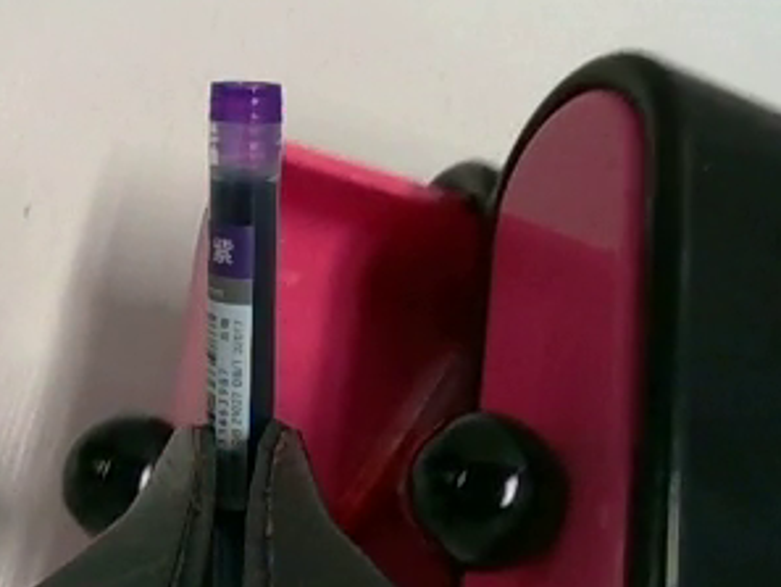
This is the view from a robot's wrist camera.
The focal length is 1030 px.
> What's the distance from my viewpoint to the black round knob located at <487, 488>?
18.8 centimetres.
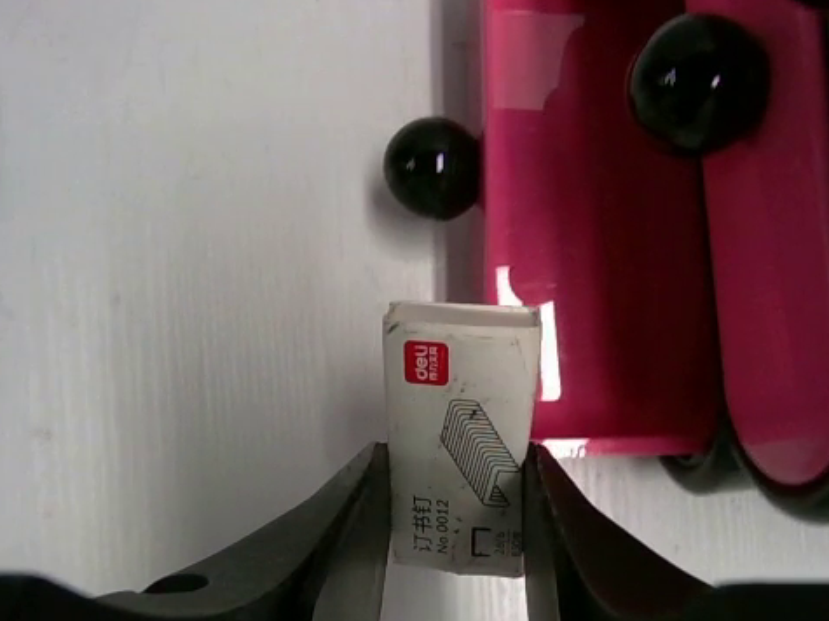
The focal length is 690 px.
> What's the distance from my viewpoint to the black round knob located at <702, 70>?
14.2 centimetres.
